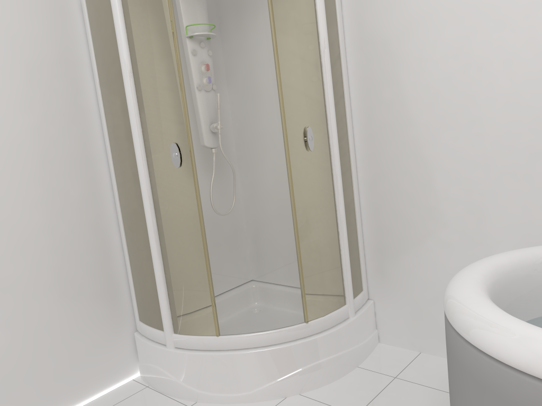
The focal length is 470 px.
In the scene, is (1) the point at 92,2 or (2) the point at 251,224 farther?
(2) the point at 251,224

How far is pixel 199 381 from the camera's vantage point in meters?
2.12

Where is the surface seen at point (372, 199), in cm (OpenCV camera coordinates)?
(51, -2, 236)

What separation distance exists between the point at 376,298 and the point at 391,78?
1.12 metres

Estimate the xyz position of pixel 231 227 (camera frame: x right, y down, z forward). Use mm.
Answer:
(-244, 149, 2908)

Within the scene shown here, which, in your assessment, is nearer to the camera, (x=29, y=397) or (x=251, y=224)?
(x=29, y=397)

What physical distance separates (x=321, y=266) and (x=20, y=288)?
4.31 feet

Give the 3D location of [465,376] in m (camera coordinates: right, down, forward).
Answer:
(0.51, 0.46, 1.23)

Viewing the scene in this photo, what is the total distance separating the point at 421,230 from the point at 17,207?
5.93 ft

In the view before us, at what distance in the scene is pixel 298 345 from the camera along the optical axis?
2.08m

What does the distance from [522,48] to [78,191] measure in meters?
1.99

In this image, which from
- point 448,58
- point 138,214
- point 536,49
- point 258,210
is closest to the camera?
point 536,49

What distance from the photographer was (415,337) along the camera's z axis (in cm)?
234

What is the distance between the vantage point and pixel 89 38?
2182 mm

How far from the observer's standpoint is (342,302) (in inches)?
88.6

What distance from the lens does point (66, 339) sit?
2.17 meters

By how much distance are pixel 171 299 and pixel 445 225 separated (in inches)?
50.8

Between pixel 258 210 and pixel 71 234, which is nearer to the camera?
pixel 71 234

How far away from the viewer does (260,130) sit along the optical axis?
9.04 ft

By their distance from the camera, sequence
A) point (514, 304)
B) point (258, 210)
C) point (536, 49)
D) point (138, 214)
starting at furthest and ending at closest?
point (258, 210)
point (138, 214)
point (536, 49)
point (514, 304)

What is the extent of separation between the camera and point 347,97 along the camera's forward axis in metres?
2.30

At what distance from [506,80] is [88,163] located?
6.13 ft

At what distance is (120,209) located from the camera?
2.30m
